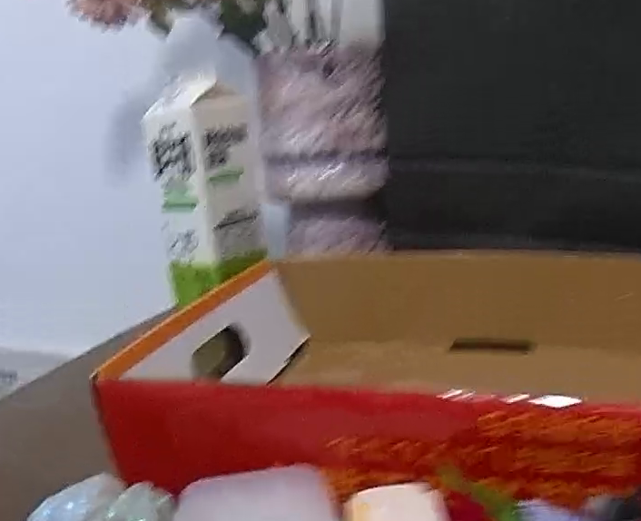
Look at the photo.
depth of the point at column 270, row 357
45.5 cm
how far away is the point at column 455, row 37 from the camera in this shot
54.3 cm
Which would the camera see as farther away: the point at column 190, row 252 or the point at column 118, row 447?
the point at column 190, row 252
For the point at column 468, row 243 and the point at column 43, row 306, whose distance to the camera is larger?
the point at column 43, row 306
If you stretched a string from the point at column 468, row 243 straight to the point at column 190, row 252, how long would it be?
25.7 cm
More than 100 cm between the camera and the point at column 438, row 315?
no
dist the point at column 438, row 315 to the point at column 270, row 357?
12.1 cm
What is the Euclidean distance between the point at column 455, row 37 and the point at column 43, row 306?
83.8 cm
